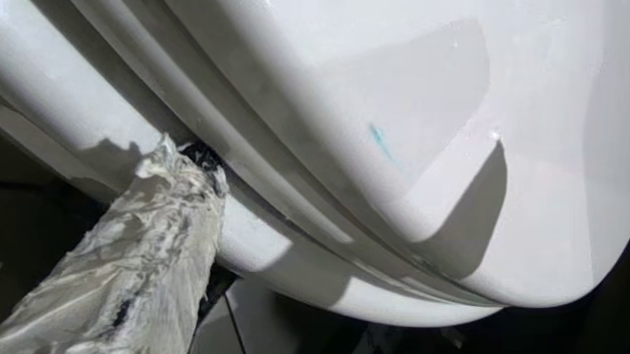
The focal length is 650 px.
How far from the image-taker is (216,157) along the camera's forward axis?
0.125 m

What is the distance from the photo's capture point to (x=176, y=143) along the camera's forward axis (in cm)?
12.4

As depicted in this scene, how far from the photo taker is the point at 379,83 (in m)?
0.119

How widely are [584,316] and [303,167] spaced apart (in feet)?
1.098

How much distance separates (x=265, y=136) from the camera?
0.121m

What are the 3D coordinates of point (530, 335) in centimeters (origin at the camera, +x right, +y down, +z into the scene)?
(14.6, 10.7, 42.5)

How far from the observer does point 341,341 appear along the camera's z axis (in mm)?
498

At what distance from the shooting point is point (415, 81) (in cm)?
12.8

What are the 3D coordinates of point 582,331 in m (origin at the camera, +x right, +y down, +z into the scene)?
(0.167, 0.096, 0.387)

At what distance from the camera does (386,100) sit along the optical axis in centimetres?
12.1

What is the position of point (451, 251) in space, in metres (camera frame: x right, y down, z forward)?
(0.032, 0.017, 0.151)

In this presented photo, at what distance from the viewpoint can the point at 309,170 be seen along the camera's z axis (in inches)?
4.96

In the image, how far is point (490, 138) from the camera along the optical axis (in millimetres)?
156
